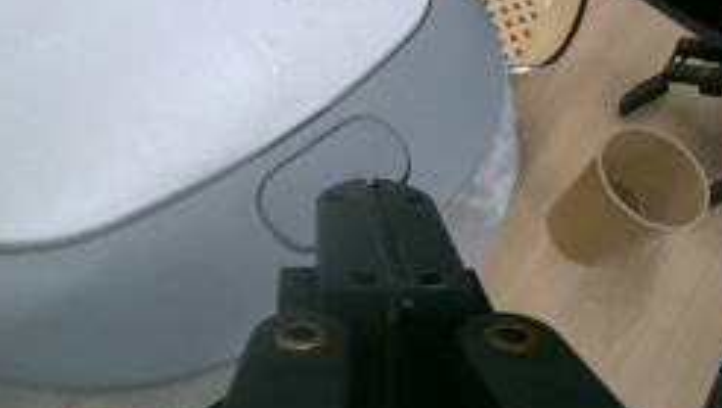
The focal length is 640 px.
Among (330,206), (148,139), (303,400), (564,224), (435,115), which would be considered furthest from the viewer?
(564,224)

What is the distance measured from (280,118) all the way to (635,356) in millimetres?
370

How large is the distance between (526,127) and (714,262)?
0.168 meters

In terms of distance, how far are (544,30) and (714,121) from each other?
9.74 inches

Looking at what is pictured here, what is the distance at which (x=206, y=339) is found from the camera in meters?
0.129

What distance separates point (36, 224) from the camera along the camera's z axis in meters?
0.124

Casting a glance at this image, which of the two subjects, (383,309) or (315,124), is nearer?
(383,309)

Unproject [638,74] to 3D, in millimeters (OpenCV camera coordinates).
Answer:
(236, -111, 564)

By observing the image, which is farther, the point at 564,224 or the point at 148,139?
the point at 564,224

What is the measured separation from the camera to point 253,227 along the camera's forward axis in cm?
13.8

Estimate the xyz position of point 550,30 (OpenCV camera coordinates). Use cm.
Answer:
(11.4, -10.6, 39.7)

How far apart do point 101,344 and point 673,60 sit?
51.5 cm

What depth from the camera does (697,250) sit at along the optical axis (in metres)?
0.492

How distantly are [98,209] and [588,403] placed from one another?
0.102m

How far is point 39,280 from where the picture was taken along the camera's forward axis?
0.397ft

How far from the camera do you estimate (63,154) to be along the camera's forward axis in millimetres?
131

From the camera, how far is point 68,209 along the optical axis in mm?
127

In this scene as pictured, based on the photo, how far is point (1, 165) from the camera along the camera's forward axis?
0.126m

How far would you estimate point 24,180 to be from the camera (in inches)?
4.97

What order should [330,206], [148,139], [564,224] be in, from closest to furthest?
[330,206] → [148,139] → [564,224]

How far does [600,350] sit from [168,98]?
371 mm

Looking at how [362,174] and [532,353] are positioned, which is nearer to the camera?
[532,353]

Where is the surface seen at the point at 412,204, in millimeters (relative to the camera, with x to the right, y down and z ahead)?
(8, 0, 110)
